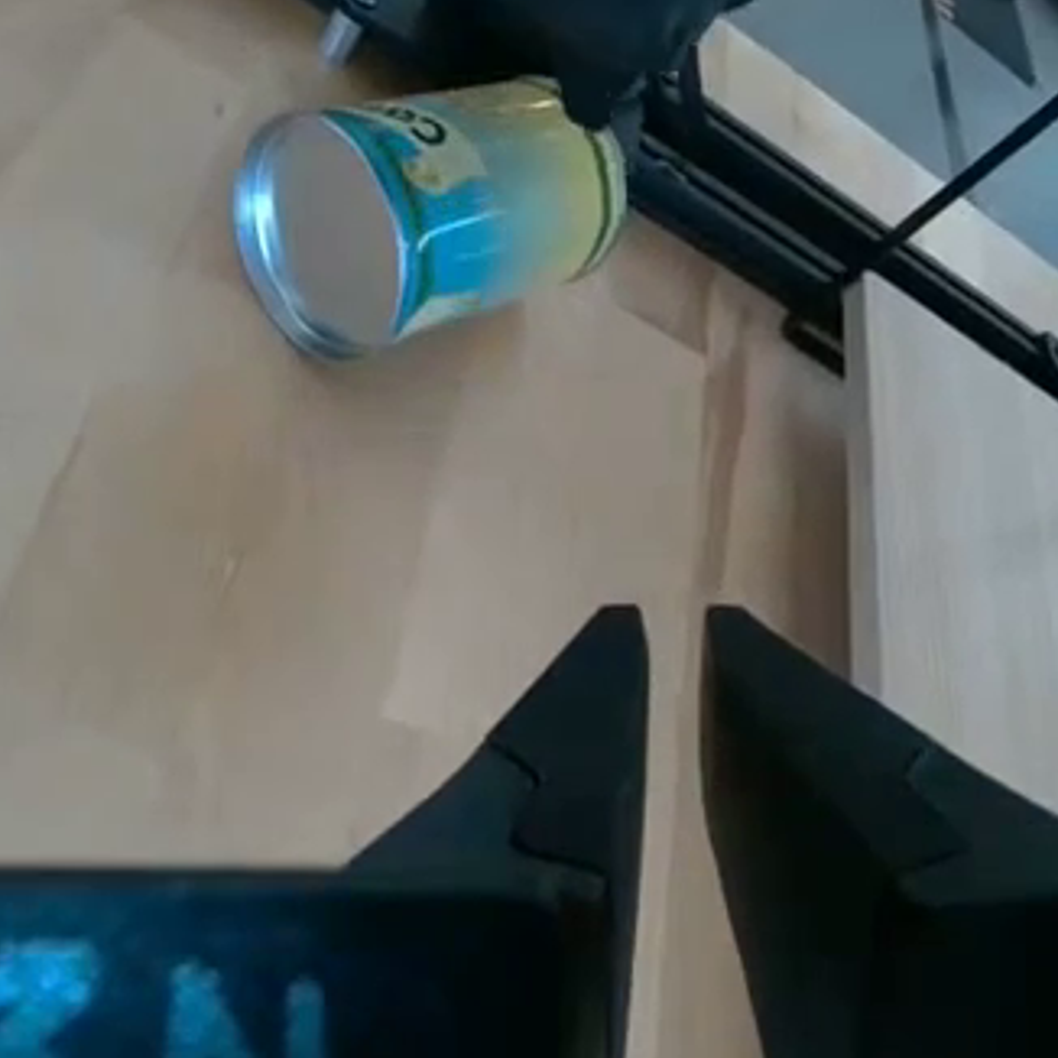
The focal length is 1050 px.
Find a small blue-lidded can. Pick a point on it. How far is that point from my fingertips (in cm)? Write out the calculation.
Where the fingertips would meet: pixel (658, 671), depth ~ 10.9 cm
Small blue-lidded can: pixel (423, 206), depth ~ 26.9 cm
Ahead = object depth - fingertip depth = 26.9 - 10.9 = 16.0 cm
Right of the fingertips ~ -4.5 cm
Down from the fingertips ~ -9.2 cm
Distance = sqrt(ahead**2 + right**2 + down**2) = sqrt(16.0**2 + (-4.5)**2 + (-9.2)**2) = 19.0 cm
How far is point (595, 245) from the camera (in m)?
0.331
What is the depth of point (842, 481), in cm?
42.7
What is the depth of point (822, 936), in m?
0.072
